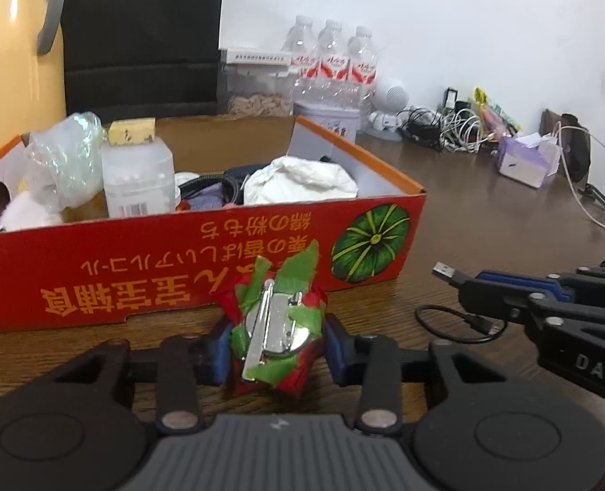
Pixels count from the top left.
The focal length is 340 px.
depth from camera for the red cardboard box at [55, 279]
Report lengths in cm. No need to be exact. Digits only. 14
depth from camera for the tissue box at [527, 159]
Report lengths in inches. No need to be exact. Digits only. 22
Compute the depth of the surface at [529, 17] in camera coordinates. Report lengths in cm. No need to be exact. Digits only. 69
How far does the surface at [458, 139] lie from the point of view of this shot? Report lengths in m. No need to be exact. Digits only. 0.71
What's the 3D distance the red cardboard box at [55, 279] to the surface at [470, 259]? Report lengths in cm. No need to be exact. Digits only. 32
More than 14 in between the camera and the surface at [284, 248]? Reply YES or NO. NO
